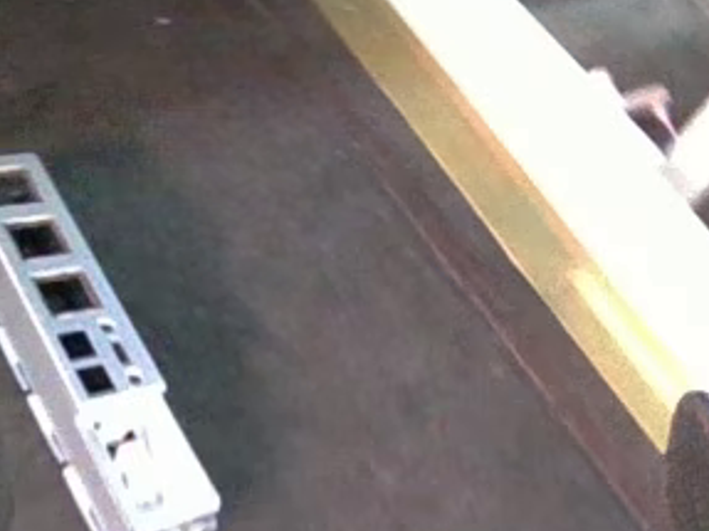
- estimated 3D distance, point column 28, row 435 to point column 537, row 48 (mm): 394
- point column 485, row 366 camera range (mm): 383
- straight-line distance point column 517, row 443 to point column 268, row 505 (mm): 101
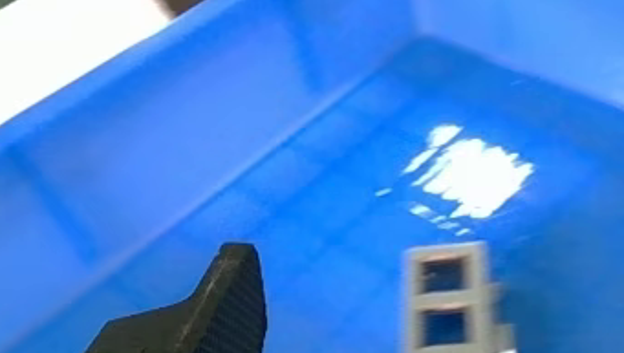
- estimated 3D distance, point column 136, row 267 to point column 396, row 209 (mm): 106
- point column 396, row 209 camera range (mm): 326
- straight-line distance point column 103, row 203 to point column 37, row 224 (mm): 25
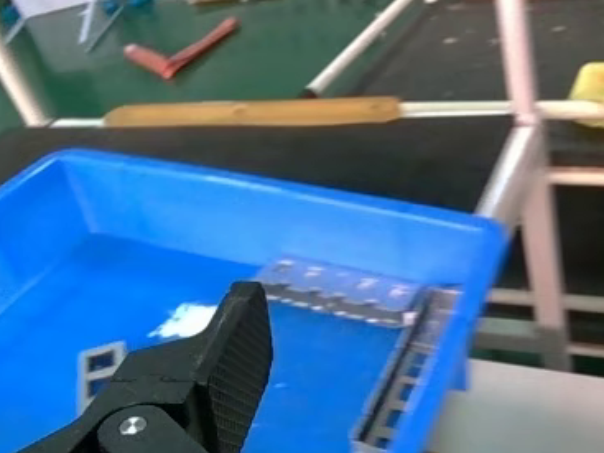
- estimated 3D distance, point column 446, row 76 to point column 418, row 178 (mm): 740
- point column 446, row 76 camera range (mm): 1311
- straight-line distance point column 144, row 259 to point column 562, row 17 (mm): 1159
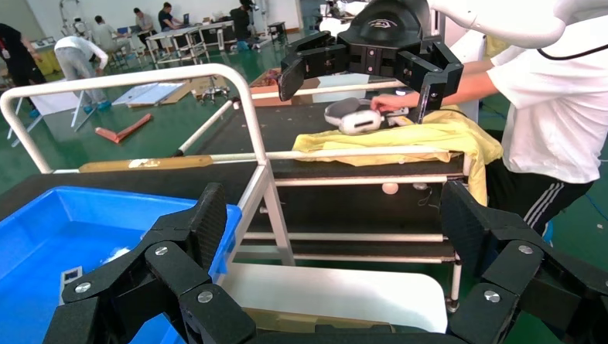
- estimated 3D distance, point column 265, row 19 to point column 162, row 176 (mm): 5750
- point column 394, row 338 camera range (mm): 71
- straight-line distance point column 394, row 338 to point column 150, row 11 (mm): 6990
